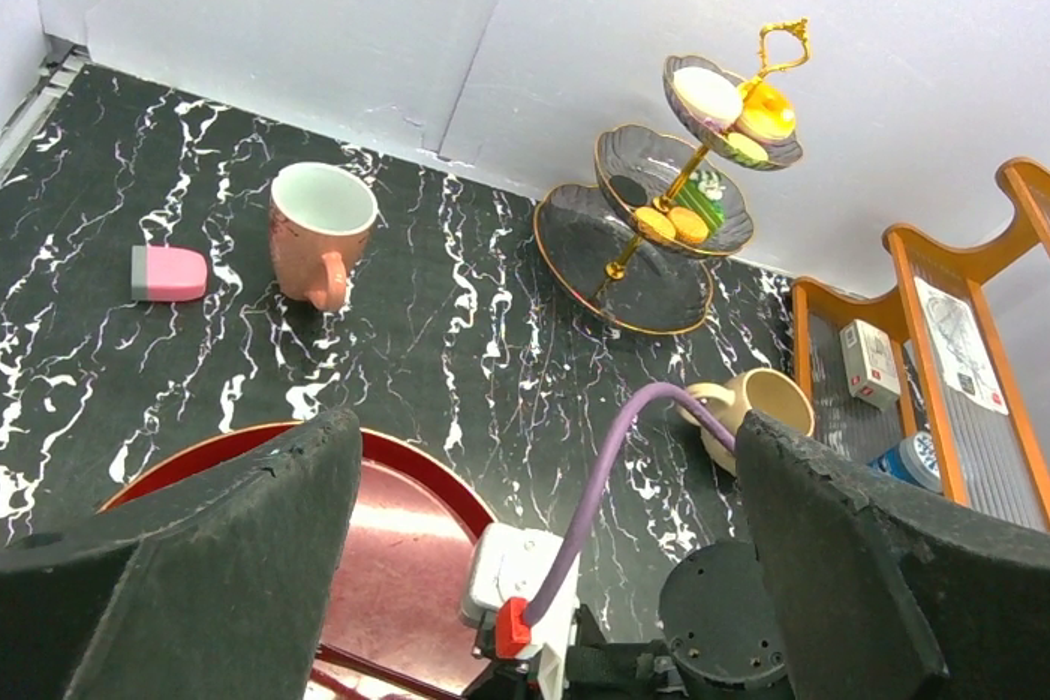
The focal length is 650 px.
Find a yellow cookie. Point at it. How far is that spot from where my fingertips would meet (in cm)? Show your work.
Where the fingertips would meet: pixel (545, 423), depth ~ 14.9 cm
Yellow cookie: pixel (653, 224), depth ~ 65.1 cm
Ahead = object depth - fingertip depth = 65.1 - 14.9 = 50.2 cm
Right of the fingertips ~ 10.1 cm
Down from the fingertips ~ -14.0 cm
Total distance = sqrt(ahead**2 + right**2 + down**2) = sqrt(50.2**2 + 10.1**2 + (-14.0)**2) = 53.1 cm
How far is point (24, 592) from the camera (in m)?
0.055
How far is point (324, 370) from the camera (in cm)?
54.0
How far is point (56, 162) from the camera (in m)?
0.548
